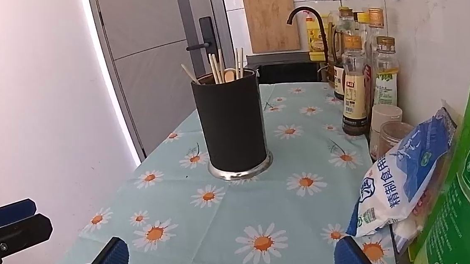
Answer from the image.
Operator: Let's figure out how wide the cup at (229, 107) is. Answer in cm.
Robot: 9.8
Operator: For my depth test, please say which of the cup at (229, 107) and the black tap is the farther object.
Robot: black tap
